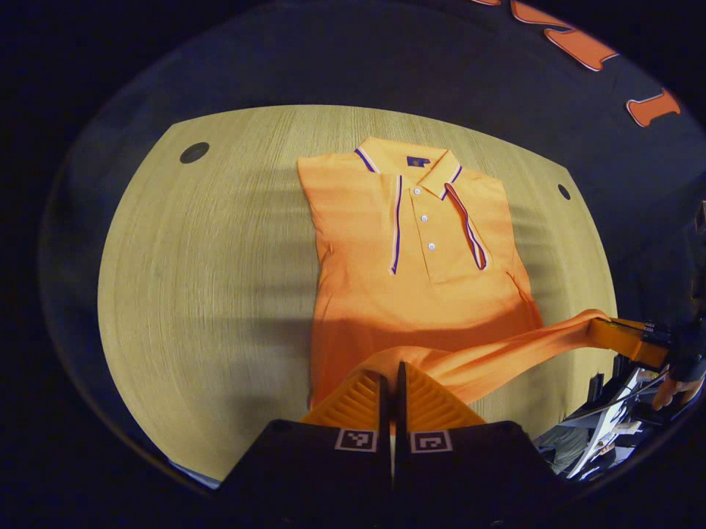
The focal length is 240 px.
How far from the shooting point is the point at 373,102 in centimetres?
37.1

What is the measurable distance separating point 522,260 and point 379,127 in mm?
375

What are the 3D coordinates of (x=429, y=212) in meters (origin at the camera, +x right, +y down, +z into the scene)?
(0.106, -0.084, 0.311)

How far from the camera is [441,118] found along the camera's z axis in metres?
0.401

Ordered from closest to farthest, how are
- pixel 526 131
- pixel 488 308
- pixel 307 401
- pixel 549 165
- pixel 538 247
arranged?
pixel 307 401, pixel 488 308, pixel 538 247, pixel 526 131, pixel 549 165

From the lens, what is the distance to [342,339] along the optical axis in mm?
242

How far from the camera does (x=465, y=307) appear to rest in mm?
271

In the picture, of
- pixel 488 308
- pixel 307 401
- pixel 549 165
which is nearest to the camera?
pixel 307 401

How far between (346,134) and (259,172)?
167 millimetres

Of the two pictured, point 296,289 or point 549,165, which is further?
point 549,165

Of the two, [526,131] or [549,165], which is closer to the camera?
[526,131]

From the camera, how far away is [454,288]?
10.96 inches

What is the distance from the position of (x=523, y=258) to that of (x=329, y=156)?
1.193 ft

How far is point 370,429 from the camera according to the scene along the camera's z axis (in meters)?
0.075

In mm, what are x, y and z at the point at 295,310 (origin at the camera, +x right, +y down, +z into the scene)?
(-65, 57, 251)

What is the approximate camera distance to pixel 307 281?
26.3 centimetres

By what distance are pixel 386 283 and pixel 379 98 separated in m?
0.412

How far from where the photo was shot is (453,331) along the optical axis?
0.260 meters

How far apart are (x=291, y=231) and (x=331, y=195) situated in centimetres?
7.7

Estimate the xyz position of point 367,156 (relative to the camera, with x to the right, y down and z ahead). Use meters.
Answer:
(0.016, -0.191, 0.331)

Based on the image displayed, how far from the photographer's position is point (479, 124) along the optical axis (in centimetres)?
39.7

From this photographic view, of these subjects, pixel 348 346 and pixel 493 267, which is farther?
pixel 493 267

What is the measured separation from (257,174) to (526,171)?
0.560 m
